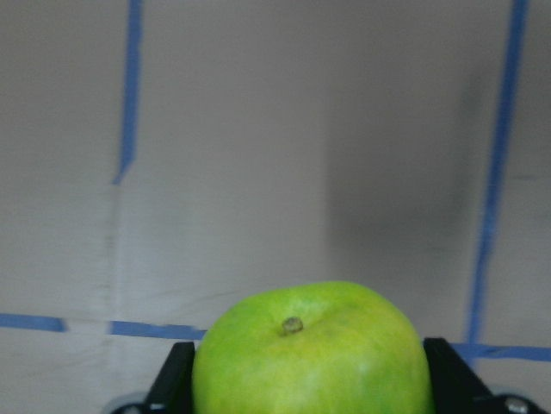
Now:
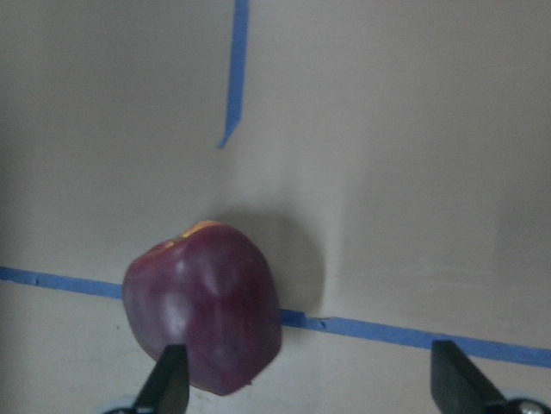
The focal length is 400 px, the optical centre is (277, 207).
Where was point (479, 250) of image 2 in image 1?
[336, 267]
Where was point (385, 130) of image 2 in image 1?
[260, 171]
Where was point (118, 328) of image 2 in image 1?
[23, 356]
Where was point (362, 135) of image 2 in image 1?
[240, 175]
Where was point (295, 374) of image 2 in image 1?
hidden
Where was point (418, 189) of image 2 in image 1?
[288, 219]
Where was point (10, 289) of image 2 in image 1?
out of view
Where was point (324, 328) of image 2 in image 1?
hidden
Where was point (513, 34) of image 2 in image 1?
[358, 92]
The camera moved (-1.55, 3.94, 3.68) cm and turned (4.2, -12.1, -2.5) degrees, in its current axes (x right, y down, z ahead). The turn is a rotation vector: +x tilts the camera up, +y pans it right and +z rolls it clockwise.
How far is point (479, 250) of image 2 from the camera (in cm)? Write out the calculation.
In image 1: (336, 267)
Lens distortion: small
Corrected for the turn = (336, 267) rotated by (-4.2, 12.1, 2.5) degrees = (424, 306)
Shift in y = 306 - 250 = 56 px
Pixels from centre = 306 - 207 = 99 px
Depth = (focal length · move down - pixels from centre · move ahead) / shift = (400 · 3.94 - 99 · 3.68) / 56 = (1576 - 364.32) / 56 = 1211.68 / 56 = 21.6 cm
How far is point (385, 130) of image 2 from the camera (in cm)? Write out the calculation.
In image 1: (260, 171)
Lens distortion: small
Corrected for the turn = (260, 171) rotated by (-4.2, 12.1, 2.5) degrees = (346, 201)
Shift in y = 201 - 130 = 71 px
Pixels from centre = 201 - 207 = -6 px
Depth = (focal length · move down - pixels from centre · move ahead) / shift = (400 · 3.94 - (-6) · 3.68) / 71 = (1576 - (-22.08)) / 71 = 1598.08 / 71 = 22.5 cm
